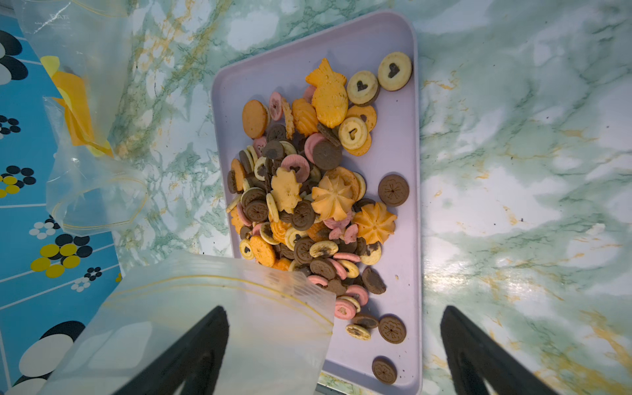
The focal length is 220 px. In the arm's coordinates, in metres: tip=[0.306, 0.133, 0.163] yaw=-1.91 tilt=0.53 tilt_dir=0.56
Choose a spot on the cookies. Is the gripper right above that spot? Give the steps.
Cookies: pixel (307, 191)
Where the gripper would land: (387, 229)
Offset right in the picture ≈ -0.084 m
Offset up in the picture ≈ 0.032 m
Picture right, in the arm's axes = (cos(yaw), sin(yaw)) = (cos(-1.91), sin(-1.91)) = (-0.333, -0.943)
Picture up, in the arm's axes = (-sin(yaw), cos(yaw)) = (0.943, -0.333)
Move = offset right × picture right + offset up × picture up = -0.084 × (-0.333, -0.943) + 0.032 × (0.943, -0.333) = (0.058, 0.069) m
Target = tip + move = (0.306, 0.133) + (0.058, 0.069) = (0.364, 0.202) m
Distance to move = √(0.058² + 0.069²) = 0.090 m
Lined up (within 0.02 m)? 0.090 ≥ 0.02, so no
